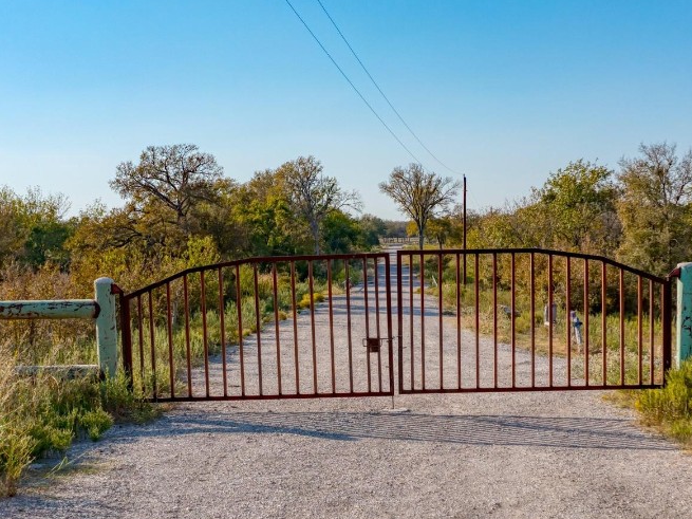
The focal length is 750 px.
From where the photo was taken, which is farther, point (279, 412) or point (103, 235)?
point (103, 235)

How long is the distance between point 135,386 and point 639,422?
16.9ft

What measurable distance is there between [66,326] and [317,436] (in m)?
7.07

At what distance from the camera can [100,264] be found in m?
16.5

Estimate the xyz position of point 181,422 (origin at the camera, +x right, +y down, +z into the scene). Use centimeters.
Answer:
(-164, 163, 749)

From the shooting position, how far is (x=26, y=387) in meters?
7.43

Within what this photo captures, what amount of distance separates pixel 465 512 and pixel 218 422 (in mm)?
3389

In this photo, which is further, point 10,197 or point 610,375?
point 10,197

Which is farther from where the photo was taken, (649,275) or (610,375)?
(610,375)

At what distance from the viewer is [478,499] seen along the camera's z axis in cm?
503

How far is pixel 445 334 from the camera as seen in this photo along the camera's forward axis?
51.3ft

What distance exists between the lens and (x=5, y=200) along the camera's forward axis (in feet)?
114

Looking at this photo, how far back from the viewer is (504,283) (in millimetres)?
23616

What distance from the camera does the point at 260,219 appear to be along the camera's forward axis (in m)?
50.1

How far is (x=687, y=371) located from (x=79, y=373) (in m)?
6.15

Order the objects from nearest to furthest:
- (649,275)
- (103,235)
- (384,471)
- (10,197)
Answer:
(384,471) < (649,275) < (103,235) < (10,197)

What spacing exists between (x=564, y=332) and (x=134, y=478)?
11563 millimetres

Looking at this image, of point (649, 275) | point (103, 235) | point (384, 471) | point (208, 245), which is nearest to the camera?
point (384, 471)

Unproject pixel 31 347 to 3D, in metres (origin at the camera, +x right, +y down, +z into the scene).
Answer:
(-4.16, 1.18, 10.14)

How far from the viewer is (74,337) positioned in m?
11.9

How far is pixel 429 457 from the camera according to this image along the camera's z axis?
6.12 meters

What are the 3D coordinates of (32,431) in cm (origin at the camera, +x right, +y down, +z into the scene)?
(-268, 148, 649)

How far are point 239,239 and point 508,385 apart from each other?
26.1 m
